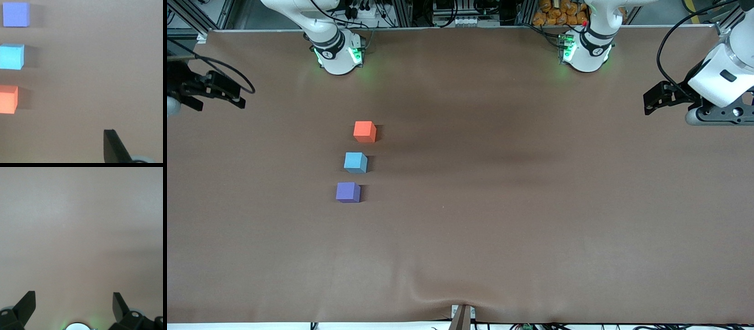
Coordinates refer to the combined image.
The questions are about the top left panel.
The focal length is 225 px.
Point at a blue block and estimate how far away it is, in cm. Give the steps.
Location: (10, 57)
Edges: (10, 69), (11, 44)
Apparent size = √((11 - 10)² + (69 - 44)²) = 25 px
Real size ≈ 6.5 cm
Depth = focal length · real size / apparent size = 225 · 6.5 / 25 = 58.5 cm
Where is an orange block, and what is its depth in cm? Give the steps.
Location: (4, 98)
Edges: (4, 85), (4, 113)
Apparent size = 113 - 85 = 28 px
Real size ≈ 8.0 cm
Depth = focal length · real size / apparent size = 225 · 8.0 / 28 = 64.3 cm
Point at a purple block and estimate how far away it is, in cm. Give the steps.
Location: (15, 14)
Edges: (3, 14), (29, 14)
Apparent size = 29 - 3 = 26 px
Real size ≈ 6.7 cm
Depth = focal length · real size / apparent size = 225 · 6.7 / 26 = 58.0 cm
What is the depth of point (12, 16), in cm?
56.6
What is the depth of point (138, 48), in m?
0.627
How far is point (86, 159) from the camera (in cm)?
70.0
